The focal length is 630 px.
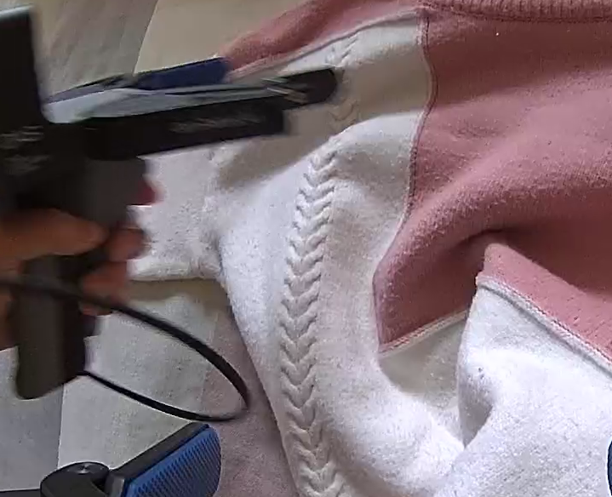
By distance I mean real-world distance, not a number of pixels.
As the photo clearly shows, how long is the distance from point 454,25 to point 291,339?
0.187 metres

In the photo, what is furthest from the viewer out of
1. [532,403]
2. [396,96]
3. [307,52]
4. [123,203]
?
[307,52]

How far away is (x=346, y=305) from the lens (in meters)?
0.322

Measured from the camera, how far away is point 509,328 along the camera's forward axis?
0.238 meters

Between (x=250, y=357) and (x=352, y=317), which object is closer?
(x=352, y=317)

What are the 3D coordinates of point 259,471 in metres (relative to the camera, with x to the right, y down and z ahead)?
(-0.029, 0.125, 0.345)

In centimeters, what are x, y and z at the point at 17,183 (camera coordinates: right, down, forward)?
(-12.7, -2.9, 25.6)

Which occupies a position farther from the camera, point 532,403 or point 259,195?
point 259,195

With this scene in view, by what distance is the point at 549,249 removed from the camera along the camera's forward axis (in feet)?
0.865

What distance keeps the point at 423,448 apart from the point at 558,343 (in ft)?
0.279

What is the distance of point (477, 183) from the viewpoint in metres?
0.275

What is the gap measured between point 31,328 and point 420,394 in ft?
0.614

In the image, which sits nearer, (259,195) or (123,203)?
(123,203)

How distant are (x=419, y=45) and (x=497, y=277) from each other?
6.03 inches

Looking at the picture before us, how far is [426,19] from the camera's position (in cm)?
33.7

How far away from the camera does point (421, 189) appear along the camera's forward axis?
322 mm

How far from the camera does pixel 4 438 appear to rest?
557mm

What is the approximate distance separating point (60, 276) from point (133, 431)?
0.187m

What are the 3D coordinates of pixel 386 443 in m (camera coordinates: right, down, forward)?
(0.035, 0.089, 0.280)

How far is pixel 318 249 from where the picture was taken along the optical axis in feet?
1.103

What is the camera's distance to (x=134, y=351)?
17.47 inches

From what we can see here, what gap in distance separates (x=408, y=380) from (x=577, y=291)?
0.304ft

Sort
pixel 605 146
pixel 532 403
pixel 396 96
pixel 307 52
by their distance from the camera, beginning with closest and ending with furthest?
1. pixel 532 403
2. pixel 605 146
3. pixel 396 96
4. pixel 307 52
